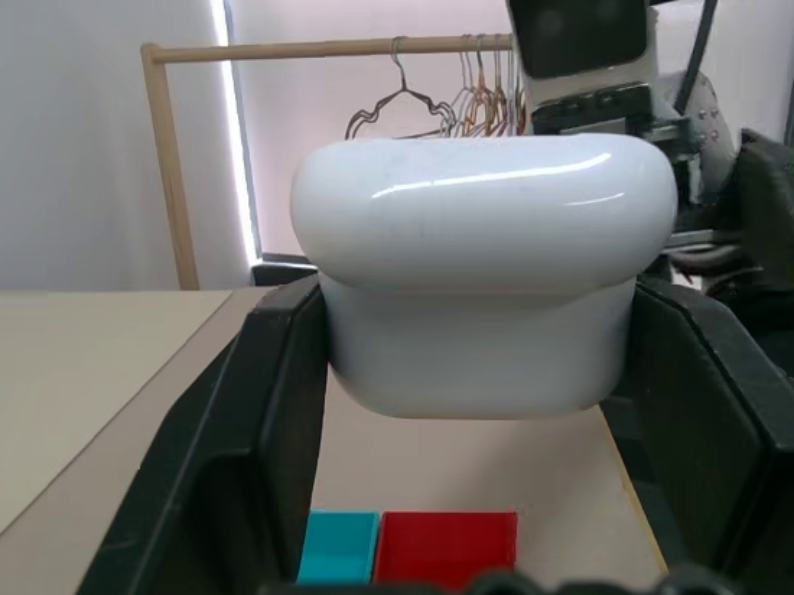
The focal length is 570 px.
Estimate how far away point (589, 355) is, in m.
0.089
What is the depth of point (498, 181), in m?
0.077
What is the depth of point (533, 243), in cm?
7.6
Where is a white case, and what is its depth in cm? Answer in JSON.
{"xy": [484, 270], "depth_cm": 7.9}
